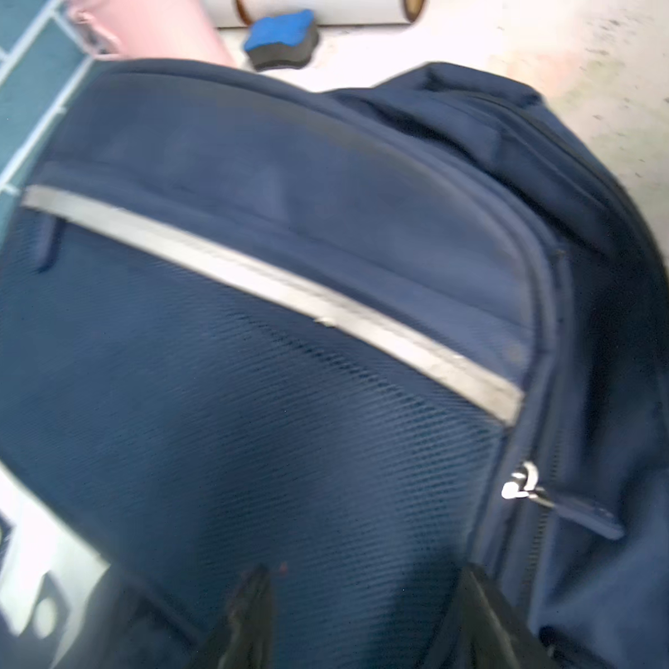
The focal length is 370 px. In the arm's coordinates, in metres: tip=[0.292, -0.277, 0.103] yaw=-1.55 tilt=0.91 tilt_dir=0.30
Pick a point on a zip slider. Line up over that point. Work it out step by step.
Zip slider: at (568, 505)
Spot straight below the gripper: (368, 577)
Error right in the picture ~ 0.054 m
Error up in the picture ~ 0.017 m
Picture right, in the arm's axes = (cos(yaw), sin(yaw)) = (cos(-1.55), sin(-1.55)) = (0.021, -1.000)
Picture up, in the arm's axes = (-sin(yaw), cos(yaw)) = (1.000, 0.021)
Move = error right * picture right + error up * picture up = 0.054 * (0.021, -1.000) + 0.017 * (1.000, 0.021) = (0.018, -0.054) m
Goal = tip + move = (0.292, -0.277) + (0.018, -0.054) = (0.310, -0.331) m
Length of the move = sqrt(0.018**2 + (-0.054)**2) = 0.057 m
Lined up before moving (within 0.02 m)? 0.057 >= 0.02, so no
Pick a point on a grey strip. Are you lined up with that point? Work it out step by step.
Grey strip: at (238, 270)
Spot straight below the gripper: (368, 577)
Error right in the picture ~ -0.033 m
Error up in the picture ~ 0.082 m
Picture right, in the arm's axes = (cos(yaw), sin(yaw)) = (cos(-1.55), sin(-1.55)) = (0.021, -1.000)
Picture up, in the arm's axes = (-sin(yaw), cos(yaw)) = (1.000, 0.021)
Move = error right * picture right + error up * picture up = -0.033 * (0.021, -1.000) + 0.082 * (1.000, 0.021) = (0.081, 0.035) m
Goal = tip + move = (0.292, -0.277) + (0.081, 0.035) = (0.373, -0.242) m
Length of the move = sqrt(0.081**2 + 0.035**2) = 0.088 m
Lined up (within 0.02 m)? 0.088 >= 0.02, so no
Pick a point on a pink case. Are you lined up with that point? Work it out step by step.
Pink case: at (134, 29)
Spot straight below the gripper: (368, 577)
Error right in the picture ~ -0.191 m
Error up in the picture ~ 0.354 m
Picture right, in the arm's axes = (cos(yaw), sin(yaw)) = (cos(-1.55), sin(-1.55)) = (0.021, -1.000)
Picture up, in the arm's axes = (-sin(yaw), cos(yaw)) = (1.000, 0.021)
Move = error right * picture right + error up * picture up = -0.191 * (0.021, -1.000) + 0.354 * (1.000, 0.021) = (0.350, 0.198) m
Goal = tip + move = (0.292, -0.277) + (0.350, 0.198) = (0.642, -0.079) m
Length of the move = sqrt(0.350**2 + 0.198**2) = 0.402 m
Lined up (within 0.02 m)? 0.402 >= 0.02, so no
